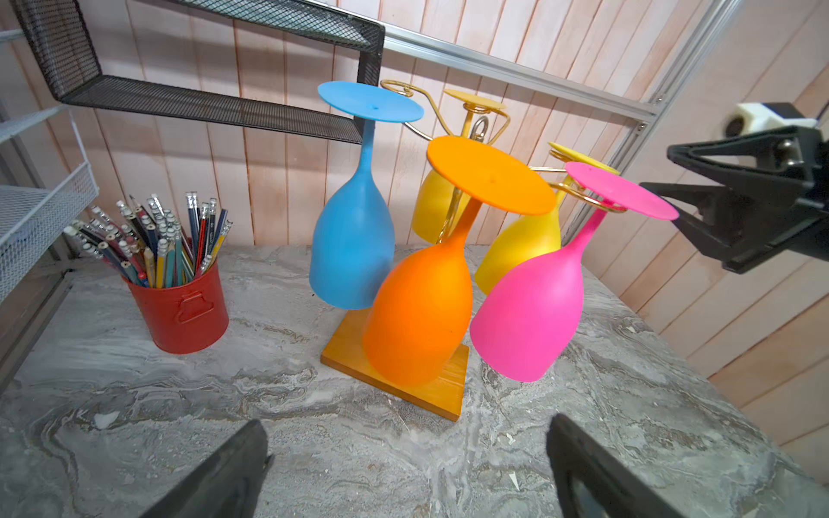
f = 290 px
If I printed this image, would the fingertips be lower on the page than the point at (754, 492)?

No.

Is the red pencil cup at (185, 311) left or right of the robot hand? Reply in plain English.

To grasp the red pencil cup at (185, 311), the jaws have to slide left.

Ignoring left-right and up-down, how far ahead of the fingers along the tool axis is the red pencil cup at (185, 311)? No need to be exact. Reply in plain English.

Along where the gripper points, the separation between its tips and the red pencil cup at (185, 311) is 24 centimetres.

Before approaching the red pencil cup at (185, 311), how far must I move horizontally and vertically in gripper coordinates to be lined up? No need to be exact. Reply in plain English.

The sideways and vertical offset from the gripper's axis to the red pencil cup at (185, 311) is 27 centimetres left and 12 centimetres down.

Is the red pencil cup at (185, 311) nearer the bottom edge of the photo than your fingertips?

No.

